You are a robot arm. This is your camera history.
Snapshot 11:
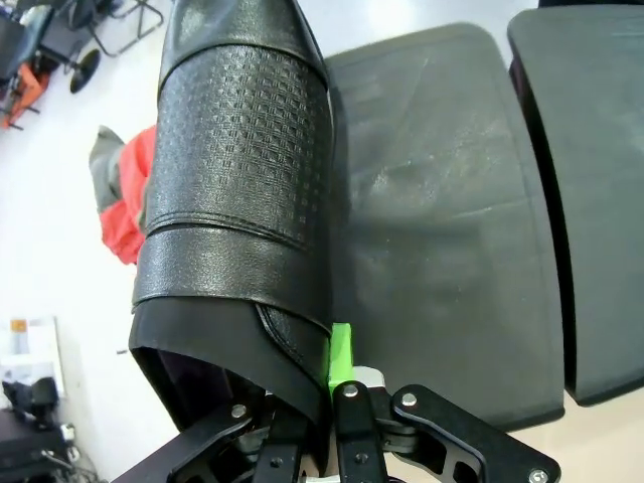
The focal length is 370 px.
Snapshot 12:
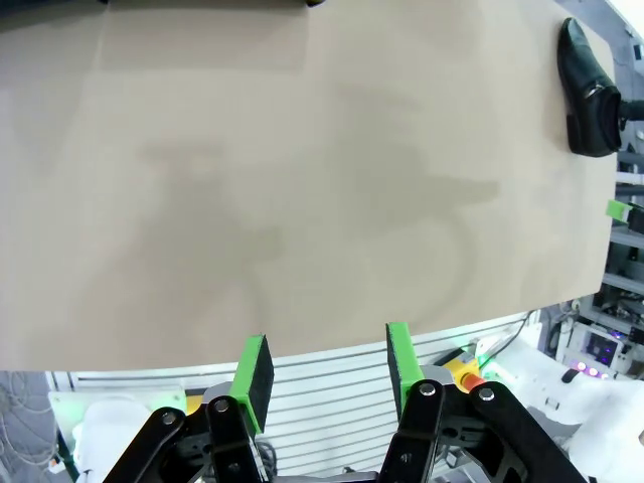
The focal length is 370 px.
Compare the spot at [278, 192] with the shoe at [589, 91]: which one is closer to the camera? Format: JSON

{"answer": "spot at [278, 192]"}

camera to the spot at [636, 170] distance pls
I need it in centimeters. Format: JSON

{"answer_cm": 161.0}

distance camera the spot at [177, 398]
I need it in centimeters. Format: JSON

{"answer_cm": 51.1}

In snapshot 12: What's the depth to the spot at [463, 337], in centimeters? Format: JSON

{"answer_cm": 70.9}

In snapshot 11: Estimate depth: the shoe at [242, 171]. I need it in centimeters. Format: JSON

{"answer_cm": 11.2}

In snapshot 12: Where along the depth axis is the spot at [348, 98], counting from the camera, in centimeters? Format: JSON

{"answer_cm": 39.0}

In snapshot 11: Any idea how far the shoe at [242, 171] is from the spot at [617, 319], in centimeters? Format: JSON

{"answer_cm": 22.6}

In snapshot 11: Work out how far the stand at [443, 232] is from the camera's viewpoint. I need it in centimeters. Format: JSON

{"answer_cm": 19.3}

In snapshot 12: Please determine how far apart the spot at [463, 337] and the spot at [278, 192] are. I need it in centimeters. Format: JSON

{"answer_cm": 53.1}

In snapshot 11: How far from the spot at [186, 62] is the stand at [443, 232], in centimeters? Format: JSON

{"answer_cm": 15.2}

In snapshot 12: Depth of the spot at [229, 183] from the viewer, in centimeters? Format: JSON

{"answer_cm": 36.3}

